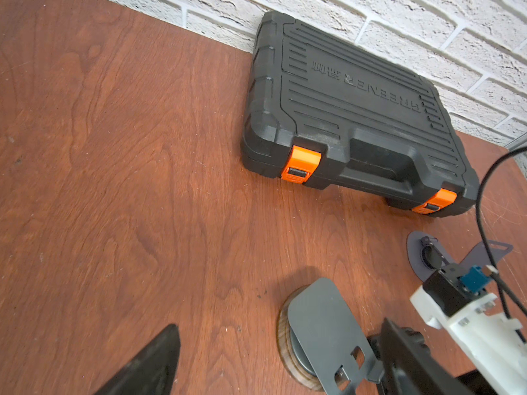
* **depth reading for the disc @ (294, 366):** 21.3 centimetres.
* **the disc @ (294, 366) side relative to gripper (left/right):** Right.
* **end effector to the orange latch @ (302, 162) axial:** 19.9 centimetres.
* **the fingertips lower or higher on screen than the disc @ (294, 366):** Higher.
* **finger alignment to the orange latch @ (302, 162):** Right 2.5 centimetres, then up 0.8 centimetres.
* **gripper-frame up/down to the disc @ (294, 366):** Down 13.9 centimetres.
